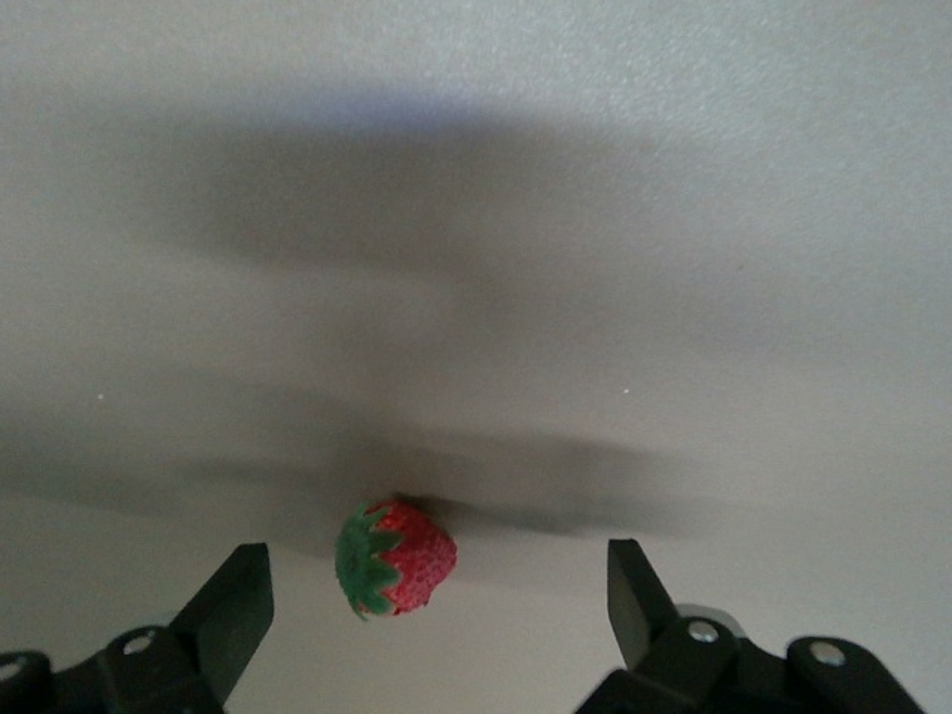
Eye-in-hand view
**What move in the gripper's own frame would carry the fingertips to the strawberry? No need to be exact.**
12 mm left / 8 mm up / 9 mm back

